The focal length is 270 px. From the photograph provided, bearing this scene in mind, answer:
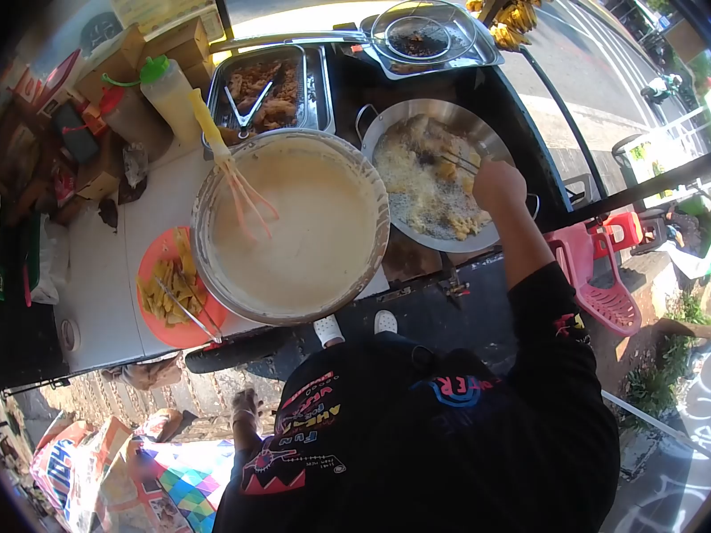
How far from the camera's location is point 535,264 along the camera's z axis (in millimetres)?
328

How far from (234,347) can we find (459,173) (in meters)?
1.00

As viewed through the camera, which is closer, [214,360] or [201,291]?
[201,291]

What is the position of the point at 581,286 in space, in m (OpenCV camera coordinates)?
(1.401, 0.126, 1.262)

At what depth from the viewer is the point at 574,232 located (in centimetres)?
134.0

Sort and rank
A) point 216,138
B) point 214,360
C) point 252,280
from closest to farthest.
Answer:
point 216,138, point 252,280, point 214,360

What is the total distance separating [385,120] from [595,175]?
2.356 ft

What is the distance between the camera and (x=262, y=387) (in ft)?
4.49

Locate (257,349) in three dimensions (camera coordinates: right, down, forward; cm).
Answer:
(-42.8, 35.5, 108.9)

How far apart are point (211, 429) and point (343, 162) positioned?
143.7 centimetres

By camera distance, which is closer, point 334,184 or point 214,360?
point 334,184

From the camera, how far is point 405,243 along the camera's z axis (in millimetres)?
815

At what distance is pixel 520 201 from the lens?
0.36 metres

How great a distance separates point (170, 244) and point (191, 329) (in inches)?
6.35

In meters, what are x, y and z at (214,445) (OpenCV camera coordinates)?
(-0.628, 0.769, 0.880)

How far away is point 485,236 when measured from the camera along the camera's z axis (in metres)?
0.65

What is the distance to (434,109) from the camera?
1.795 feet

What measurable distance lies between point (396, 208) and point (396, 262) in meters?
0.22

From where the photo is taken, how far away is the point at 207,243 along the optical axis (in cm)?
37.8

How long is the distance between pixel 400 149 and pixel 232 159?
0.44 meters

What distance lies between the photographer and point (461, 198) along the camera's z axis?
65.5 cm

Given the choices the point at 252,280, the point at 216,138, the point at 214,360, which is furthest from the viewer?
the point at 214,360
